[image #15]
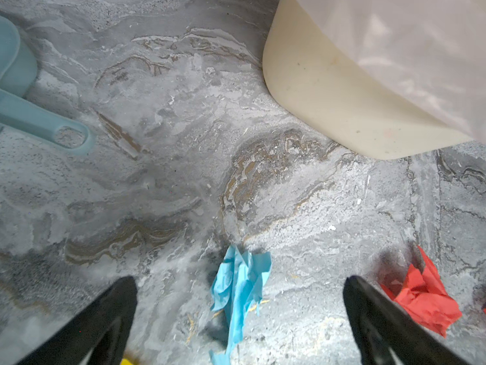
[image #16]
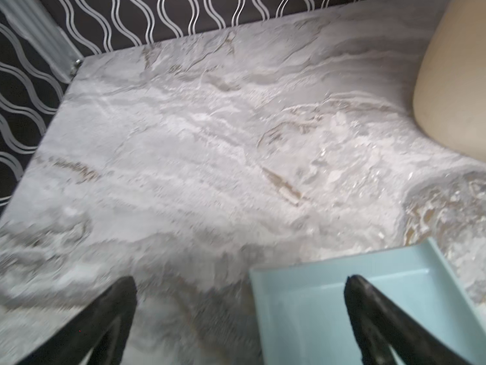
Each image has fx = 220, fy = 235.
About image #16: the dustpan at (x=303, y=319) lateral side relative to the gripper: Right
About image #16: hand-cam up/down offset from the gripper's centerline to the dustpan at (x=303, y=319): 6 cm down
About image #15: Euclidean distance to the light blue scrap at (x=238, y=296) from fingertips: 8 cm
